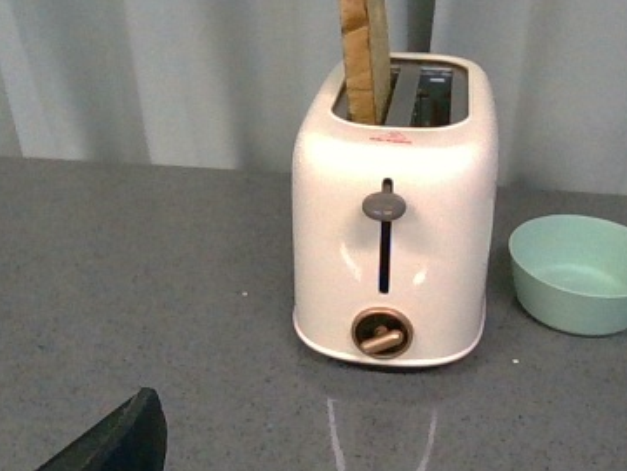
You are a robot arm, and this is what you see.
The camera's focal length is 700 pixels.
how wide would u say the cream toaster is 4.8 inches
